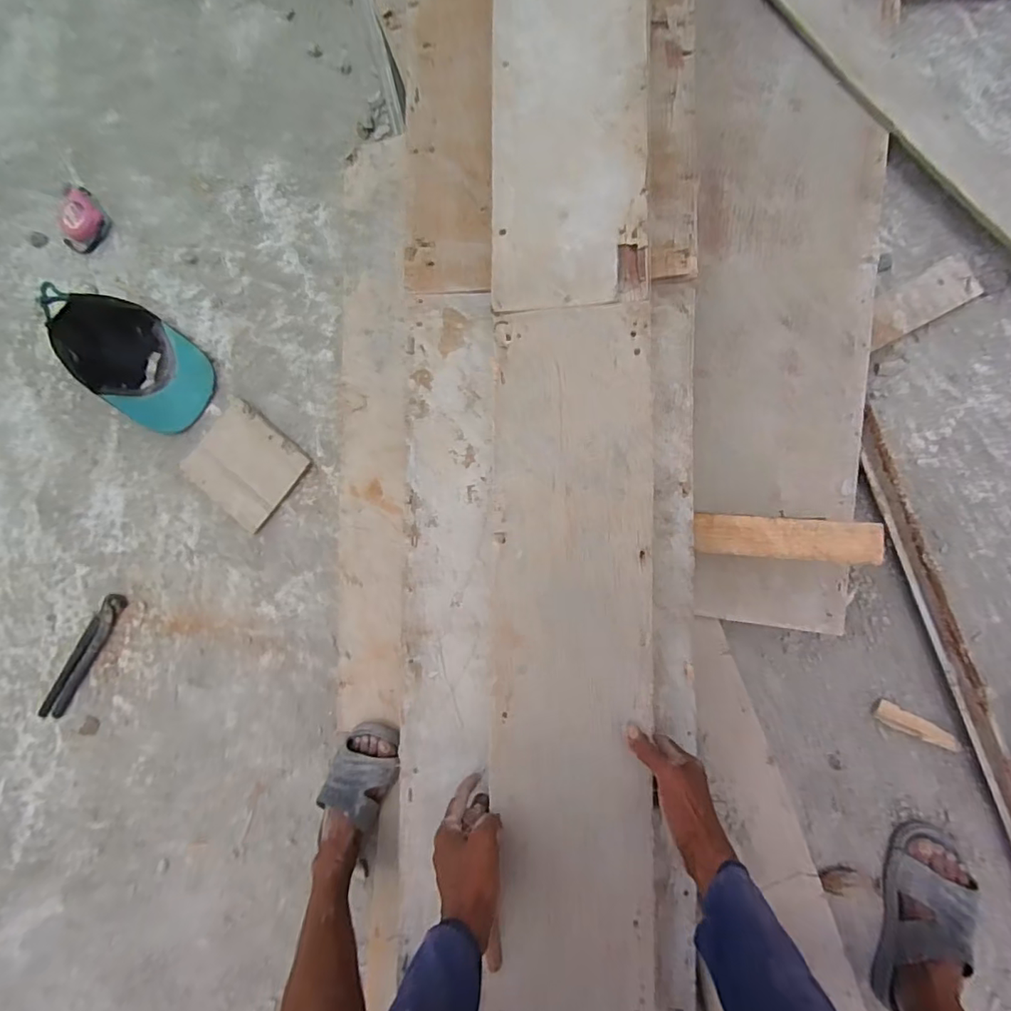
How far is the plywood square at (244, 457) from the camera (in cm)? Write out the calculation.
Edges: (210, 412), (296, 484)
Actual size ~ 19.6 cm
Size in pixels = sqrt((296 - 210)**2 + (484 - 412)**2) = 112 px
Focal length ~ 530 px
Depth = focal length * actual size / size in pixels = 530 * 19.6 / 112 = 92.8 cm
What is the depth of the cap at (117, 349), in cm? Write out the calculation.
Edges: (39, 298), (206, 410)
Actual size ~ 35.2 cm
Size in pixels = sqrt((206 - 39)**2 + (410 - 298)**2) = 201 px
Depth = focal length * actual size / size in pixels = 530 * 35.2 / 201 = 92.8 cm
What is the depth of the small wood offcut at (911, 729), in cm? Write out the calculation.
Edges: (873, 706), (961, 750)
Actual size ~ 14.3 cm
Size in pixels = sqrt((961 - 873)**2 + (750 - 706)**2) = 98 px
Depth = focal length * actual size / size in pixels = 530 * 14.3 / 98 = 77.3 cm
